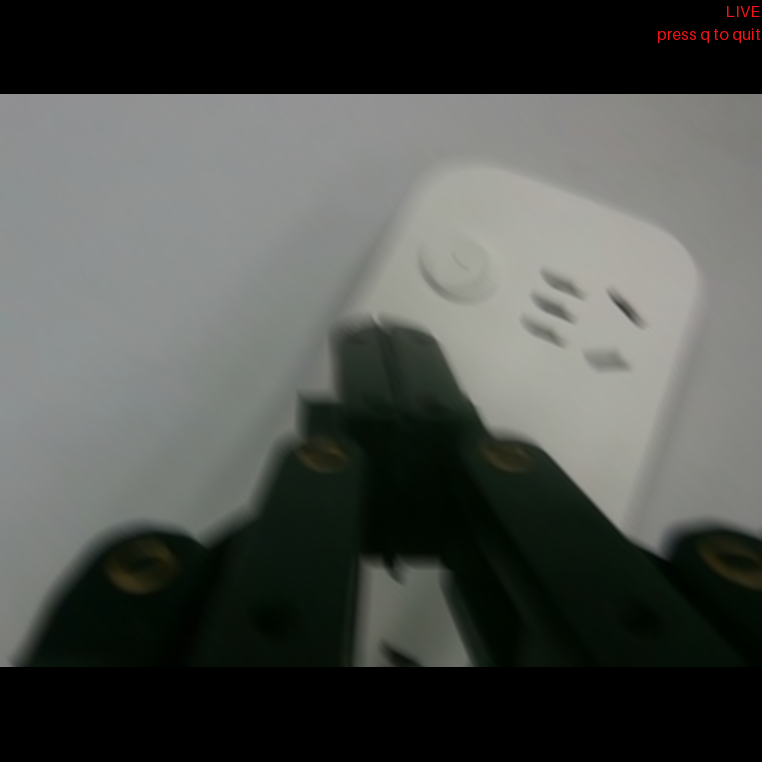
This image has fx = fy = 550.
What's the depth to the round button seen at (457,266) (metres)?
0.12 metres.
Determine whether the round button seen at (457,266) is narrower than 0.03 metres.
Yes.
